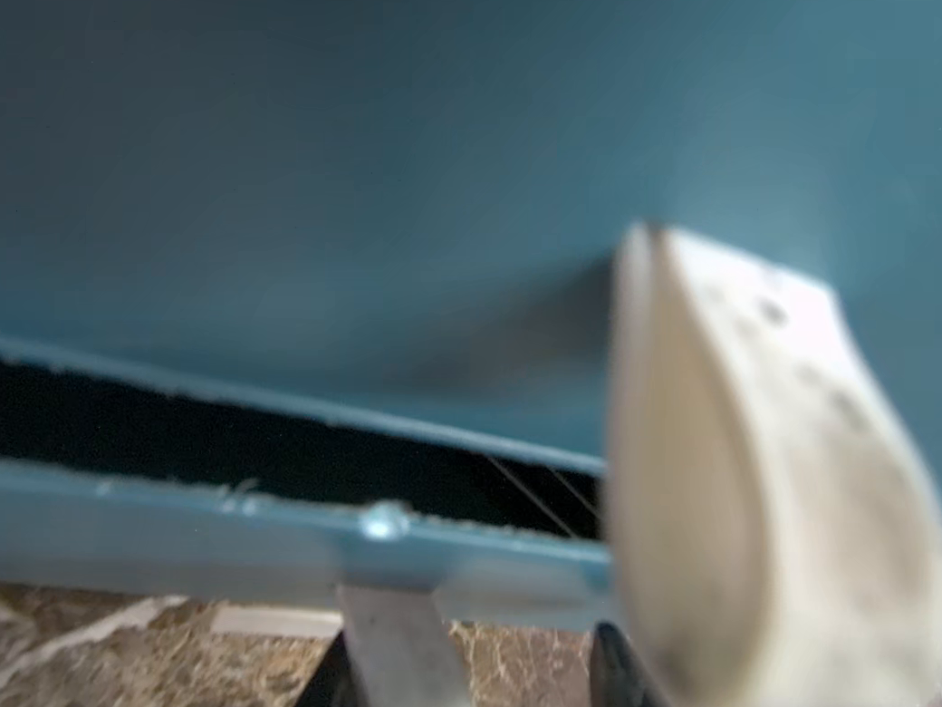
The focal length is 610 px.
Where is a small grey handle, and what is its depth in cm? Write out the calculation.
Location: (404, 668)
Endpoints: (352, 674), (459, 652)
Apparent size = √((459 − 352)² + (674 − 652)²) = 109 px
Actual size ≈ 1.5 cm
Distance = focal length × actual size / apparent size = 610 × 1.5 / 109 = 8.4 cm
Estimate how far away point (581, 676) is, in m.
0.218
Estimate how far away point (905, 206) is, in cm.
4.3
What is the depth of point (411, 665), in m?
0.085
